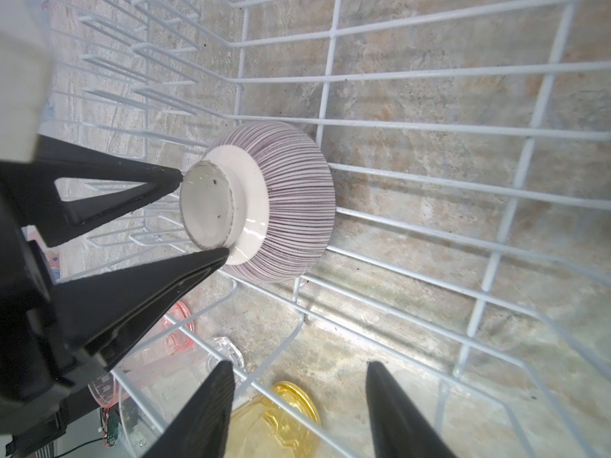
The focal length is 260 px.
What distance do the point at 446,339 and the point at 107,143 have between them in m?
0.48

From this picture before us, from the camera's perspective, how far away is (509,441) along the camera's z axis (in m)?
0.15

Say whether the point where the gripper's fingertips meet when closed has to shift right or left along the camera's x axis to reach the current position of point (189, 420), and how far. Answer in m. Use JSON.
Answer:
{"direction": "left", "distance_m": 0.026}

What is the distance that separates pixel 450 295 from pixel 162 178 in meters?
0.19

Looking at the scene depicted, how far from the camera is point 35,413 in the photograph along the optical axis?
3.68 inches

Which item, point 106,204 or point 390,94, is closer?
point 106,204

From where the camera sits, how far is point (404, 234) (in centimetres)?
17.5

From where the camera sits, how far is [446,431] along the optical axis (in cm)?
17.2

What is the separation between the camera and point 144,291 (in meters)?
0.10

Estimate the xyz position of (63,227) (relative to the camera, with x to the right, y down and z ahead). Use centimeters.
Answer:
(-13.3, -0.1, 13.8)

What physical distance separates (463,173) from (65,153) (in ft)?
0.68

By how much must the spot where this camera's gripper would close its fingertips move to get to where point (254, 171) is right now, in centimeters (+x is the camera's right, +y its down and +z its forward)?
(-2.6, -8.1, 5.1)

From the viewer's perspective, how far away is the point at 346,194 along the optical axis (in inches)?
7.61

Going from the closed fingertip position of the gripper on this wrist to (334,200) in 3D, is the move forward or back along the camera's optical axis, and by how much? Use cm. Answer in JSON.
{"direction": "forward", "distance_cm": 7.3}

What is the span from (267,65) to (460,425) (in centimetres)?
28.7

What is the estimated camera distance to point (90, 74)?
15.40 inches

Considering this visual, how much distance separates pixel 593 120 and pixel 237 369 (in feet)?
0.89

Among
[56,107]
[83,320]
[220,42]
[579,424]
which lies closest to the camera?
[83,320]

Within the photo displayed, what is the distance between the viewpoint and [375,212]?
0.602 ft

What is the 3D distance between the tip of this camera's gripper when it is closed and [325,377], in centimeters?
14.2

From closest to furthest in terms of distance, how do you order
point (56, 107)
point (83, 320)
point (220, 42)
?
point (83, 320)
point (220, 42)
point (56, 107)

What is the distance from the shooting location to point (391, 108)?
171 millimetres

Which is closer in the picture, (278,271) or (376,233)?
(278,271)

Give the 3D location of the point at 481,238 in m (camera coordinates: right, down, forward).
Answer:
(0.103, 0.005, 0.153)

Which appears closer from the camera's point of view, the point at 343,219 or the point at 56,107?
the point at 343,219

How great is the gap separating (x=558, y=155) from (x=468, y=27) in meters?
0.08

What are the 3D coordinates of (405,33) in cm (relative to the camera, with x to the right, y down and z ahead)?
(6.3, -11.5, 16.3)
